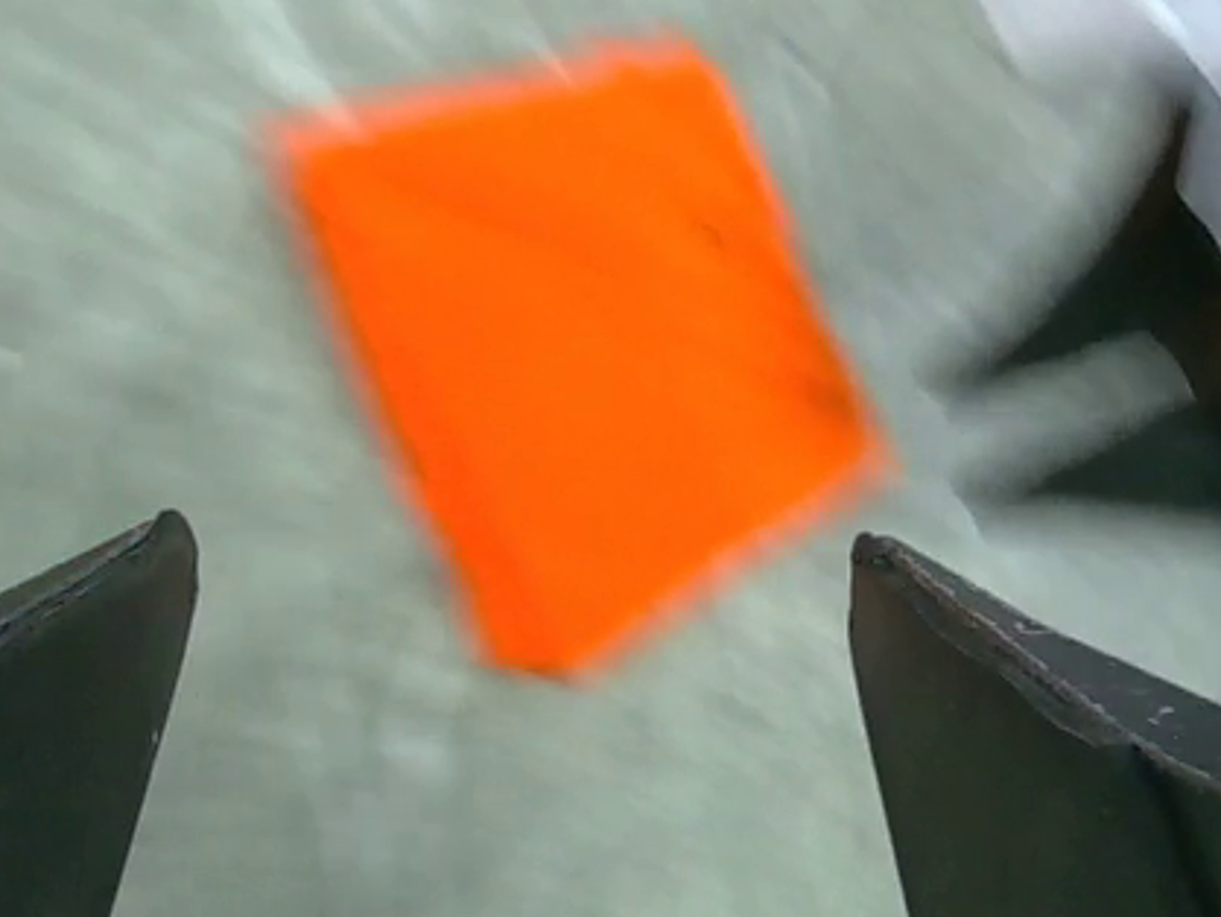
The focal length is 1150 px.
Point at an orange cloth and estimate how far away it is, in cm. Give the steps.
Pixel: (614, 395)
Edges: (480, 82), (699, 585)
Size in the image = sqrt((699 - 480)^2 + (585 - 82)^2) = 549 px
Physical size ≈ 19.6 cm
Distance from the camera = focal length * physical size / size in the image = 1150 * 19.6 / 549 = 41.1 cm
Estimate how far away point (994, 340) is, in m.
0.367
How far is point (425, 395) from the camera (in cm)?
37.1
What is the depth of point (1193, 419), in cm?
31.5
